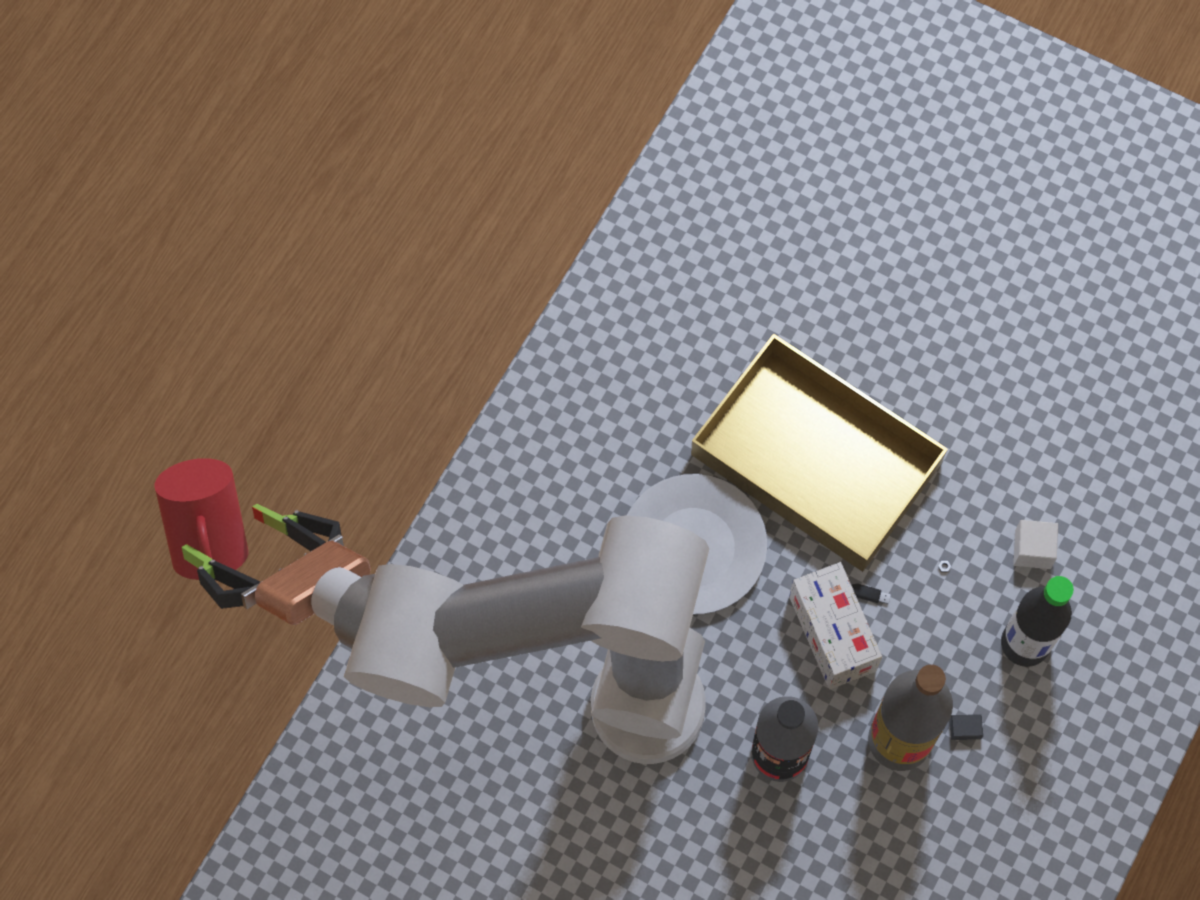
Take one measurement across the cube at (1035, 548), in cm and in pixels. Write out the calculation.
Real span ≈ 5.6 cm
Edge pixels: (1033, 567), (1038, 521)
Span in pixels = √((1038 − 1033)² + (567 − 521)²) = 46 px
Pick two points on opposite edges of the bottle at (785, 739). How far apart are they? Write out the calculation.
Real span ≈ 6.6 cm
Edge pixels: (756, 729), (812, 748)
Span in pixels = √((812 − 756)² + (748 − 729)²) = 59 px
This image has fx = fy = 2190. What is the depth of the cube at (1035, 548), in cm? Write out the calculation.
Distance = focal length × real span / span in pixels = 2190 × 5.6 / 46 = 266.6 cm
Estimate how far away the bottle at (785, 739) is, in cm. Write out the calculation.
Distance = focal length × real span / span in pixels = 2190 × 6.6 / 59 = 245.0 cm
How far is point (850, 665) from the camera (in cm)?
255.8
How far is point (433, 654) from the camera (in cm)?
212.4
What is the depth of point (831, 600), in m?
2.585
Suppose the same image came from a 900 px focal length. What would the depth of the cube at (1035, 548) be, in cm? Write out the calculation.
Distance = focal length × real span / span in pixels = 900 × 5.6 / 46 = 109.6 cm
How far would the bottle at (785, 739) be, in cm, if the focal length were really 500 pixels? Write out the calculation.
Distance = focal length × real span / span in pixels = 500 × 6.6 / 59 = 55.9 cm
